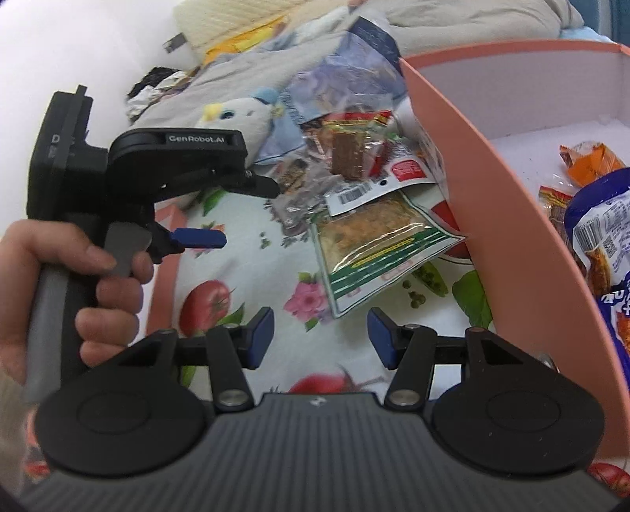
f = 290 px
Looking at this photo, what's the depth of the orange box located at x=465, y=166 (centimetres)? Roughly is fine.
about 15 cm
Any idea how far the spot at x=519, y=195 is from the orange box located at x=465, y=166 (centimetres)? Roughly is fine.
about 7 cm
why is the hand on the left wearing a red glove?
it isn't wearing a glove, the hand is bare.
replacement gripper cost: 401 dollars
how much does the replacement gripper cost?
it costs 401 dollars.
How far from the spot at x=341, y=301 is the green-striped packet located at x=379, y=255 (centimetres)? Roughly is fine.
about 5 cm
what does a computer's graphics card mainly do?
it mainly renders the images and video that get shown on the screen.
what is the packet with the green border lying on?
it's lying on a white surface printed with flowers, tomatoes and leaves.
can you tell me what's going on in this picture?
a hand holds a black gripper device over a patterned surface with snack packets, next to an open pinkish-orange box with more packets inside, and there's bedding in the background.
